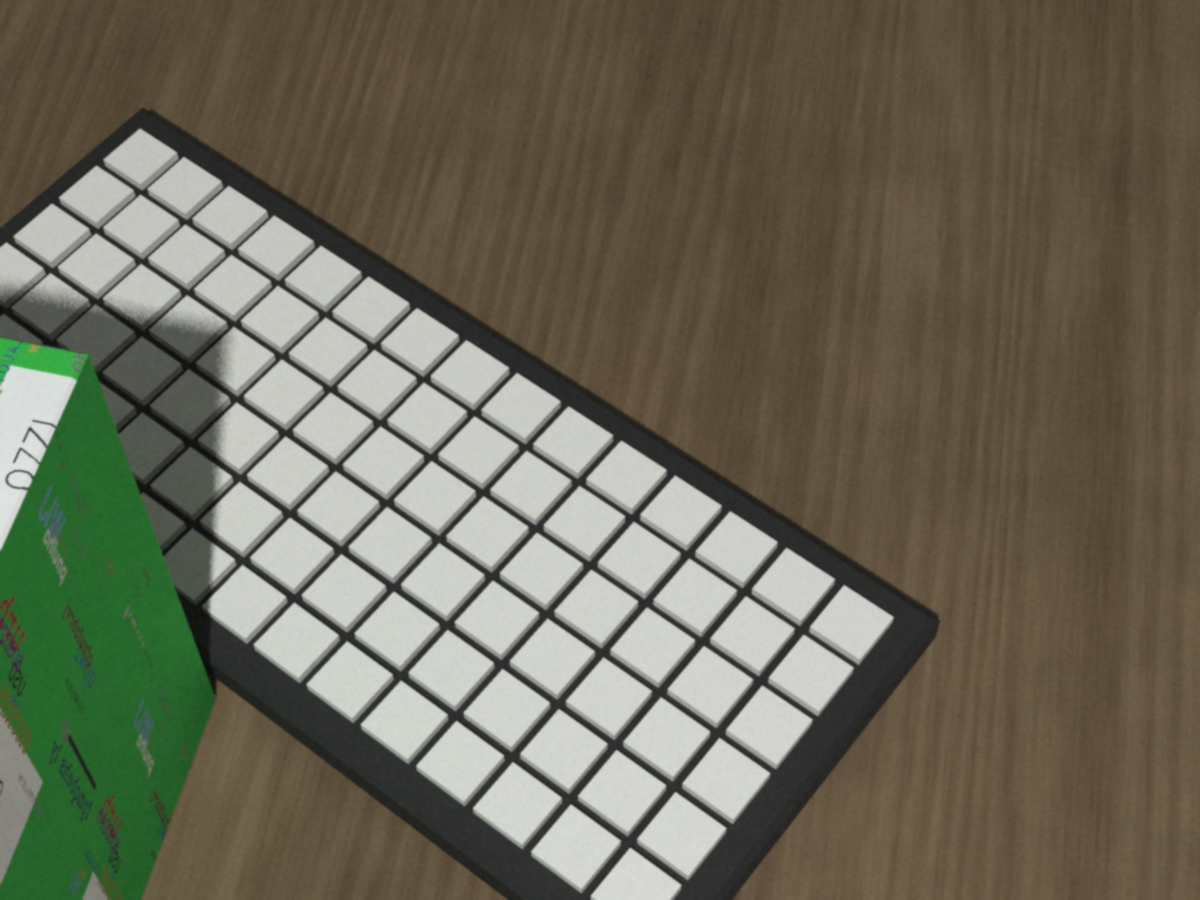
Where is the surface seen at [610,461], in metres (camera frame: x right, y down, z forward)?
(0.003, 0.003, 0.588)

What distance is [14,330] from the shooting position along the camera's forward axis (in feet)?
2.014

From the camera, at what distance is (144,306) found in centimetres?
61.8

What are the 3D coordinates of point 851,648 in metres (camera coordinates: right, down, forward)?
(0.067, 0.053, 0.556)

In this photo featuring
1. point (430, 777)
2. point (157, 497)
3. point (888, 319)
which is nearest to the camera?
point (430, 777)

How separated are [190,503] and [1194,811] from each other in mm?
283

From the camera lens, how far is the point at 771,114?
679mm

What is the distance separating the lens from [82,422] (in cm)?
43.5

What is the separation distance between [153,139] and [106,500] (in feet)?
0.741

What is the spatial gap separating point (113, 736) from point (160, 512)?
0.102 metres

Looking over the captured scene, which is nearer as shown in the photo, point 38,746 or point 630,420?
point 38,746

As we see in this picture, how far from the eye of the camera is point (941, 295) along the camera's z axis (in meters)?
0.640

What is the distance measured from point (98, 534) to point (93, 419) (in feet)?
0.097

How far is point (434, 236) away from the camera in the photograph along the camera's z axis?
653mm

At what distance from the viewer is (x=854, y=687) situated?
0.553 m

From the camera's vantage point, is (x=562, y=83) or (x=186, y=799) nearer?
(x=186, y=799)

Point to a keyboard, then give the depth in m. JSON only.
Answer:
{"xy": [449, 543], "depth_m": 0.578}

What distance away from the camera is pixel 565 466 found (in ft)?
1.930
